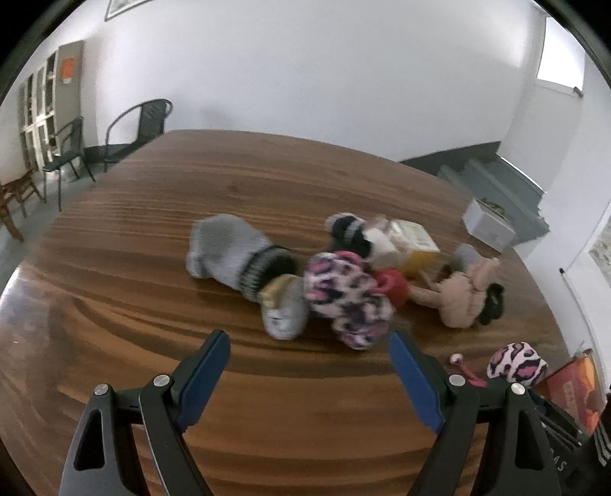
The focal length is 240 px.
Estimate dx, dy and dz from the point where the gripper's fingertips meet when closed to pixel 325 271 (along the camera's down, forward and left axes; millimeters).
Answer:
(-33, 24, -11)

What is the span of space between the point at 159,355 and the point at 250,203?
228mm

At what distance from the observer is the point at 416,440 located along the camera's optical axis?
0.136m

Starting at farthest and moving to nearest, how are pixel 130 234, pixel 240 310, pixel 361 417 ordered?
pixel 130 234
pixel 240 310
pixel 361 417

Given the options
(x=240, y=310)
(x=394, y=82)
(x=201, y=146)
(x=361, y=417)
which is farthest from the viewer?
(x=394, y=82)

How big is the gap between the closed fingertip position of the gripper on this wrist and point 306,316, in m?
0.038

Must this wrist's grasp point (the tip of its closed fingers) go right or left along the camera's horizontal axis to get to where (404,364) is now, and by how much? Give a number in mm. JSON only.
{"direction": "right", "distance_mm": 43}

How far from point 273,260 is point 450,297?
0.170 metres

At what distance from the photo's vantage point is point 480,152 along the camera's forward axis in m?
1.425

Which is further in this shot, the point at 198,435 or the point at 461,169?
the point at 461,169

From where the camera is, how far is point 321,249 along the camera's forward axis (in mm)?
268

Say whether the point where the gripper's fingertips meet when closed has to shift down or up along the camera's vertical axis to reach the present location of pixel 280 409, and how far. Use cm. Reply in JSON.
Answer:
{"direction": "down", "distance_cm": 6.4}

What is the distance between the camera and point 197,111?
1.456 m

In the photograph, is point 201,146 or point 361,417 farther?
point 201,146

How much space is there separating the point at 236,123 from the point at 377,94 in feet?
3.590

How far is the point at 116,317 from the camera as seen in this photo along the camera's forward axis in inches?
6.08

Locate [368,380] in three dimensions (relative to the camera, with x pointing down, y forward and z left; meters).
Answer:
(0.090, 0.170, -0.047)

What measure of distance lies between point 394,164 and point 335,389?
622mm

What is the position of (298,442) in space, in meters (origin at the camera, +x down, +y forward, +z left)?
(0.118, 0.128, 0.007)

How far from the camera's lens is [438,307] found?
0.214 meters

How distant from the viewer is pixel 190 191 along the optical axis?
0.305 m

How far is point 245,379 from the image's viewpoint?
0.154 meters

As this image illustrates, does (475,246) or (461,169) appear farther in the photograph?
(461,169)

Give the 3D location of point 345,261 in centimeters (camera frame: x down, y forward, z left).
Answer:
(-0.5, 16.0, -2.5)

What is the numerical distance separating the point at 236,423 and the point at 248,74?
1945mm

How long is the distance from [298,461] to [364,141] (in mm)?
1892

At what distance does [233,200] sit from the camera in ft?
1.004
